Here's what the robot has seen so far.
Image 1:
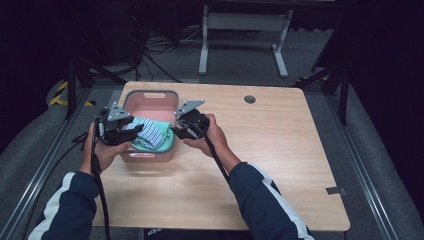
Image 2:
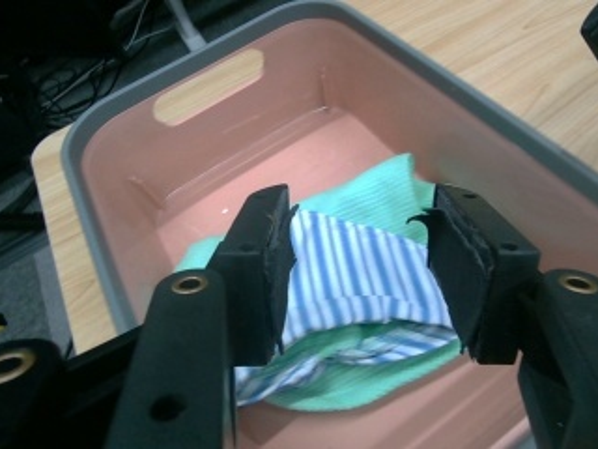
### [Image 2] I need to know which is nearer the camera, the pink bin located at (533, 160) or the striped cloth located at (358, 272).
the pink bin

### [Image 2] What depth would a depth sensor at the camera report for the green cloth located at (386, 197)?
approximately 0.236 meters

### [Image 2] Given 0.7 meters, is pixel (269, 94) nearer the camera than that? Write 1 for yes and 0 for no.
1

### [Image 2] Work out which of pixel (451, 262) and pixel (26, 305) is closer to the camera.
pixel (451, 262)

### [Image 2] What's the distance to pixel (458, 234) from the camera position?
approximately 0.091 meters

